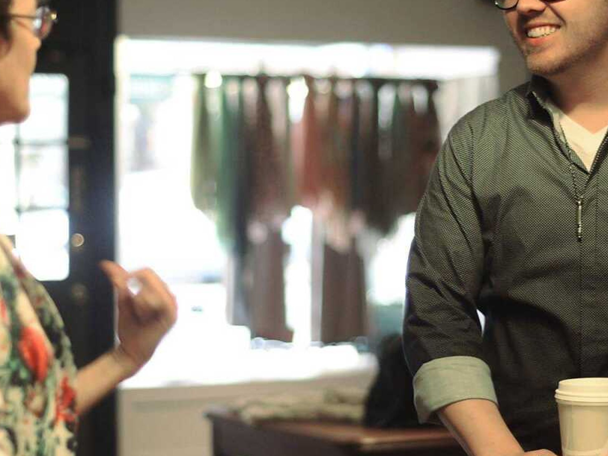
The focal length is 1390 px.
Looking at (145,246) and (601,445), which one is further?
(145,246)

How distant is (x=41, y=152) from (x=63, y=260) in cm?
61

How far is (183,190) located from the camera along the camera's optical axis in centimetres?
838

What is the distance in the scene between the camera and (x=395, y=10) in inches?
341

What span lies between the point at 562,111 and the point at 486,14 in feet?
22.2

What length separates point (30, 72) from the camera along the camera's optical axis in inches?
62.7

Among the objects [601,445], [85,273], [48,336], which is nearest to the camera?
[48,336]

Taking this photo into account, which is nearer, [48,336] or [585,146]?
[48,336]

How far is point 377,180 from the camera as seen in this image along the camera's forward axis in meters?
8.41

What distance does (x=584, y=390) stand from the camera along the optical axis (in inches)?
78.8

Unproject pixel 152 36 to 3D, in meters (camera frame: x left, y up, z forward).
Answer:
(0.87, 1.10, 7.98)

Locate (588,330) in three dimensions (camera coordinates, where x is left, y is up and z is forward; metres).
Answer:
(-0.46, -0.17, 2.25)

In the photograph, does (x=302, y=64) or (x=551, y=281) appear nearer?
(x=551, y=281)

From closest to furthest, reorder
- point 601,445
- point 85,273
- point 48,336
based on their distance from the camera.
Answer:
point 48,336 → point 601,445 → point 85,273

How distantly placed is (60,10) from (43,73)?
0.37 metres

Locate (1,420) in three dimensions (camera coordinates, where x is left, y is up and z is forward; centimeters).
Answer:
(30, -19, 138)

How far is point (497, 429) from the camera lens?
85.4 inches

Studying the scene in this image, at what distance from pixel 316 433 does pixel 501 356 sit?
2.54 metres

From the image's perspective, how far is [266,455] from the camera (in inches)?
204

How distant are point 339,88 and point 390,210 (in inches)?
31.5

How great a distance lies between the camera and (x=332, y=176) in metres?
8.27

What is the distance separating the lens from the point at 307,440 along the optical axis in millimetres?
4855

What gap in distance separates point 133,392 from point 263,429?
9.29 ft
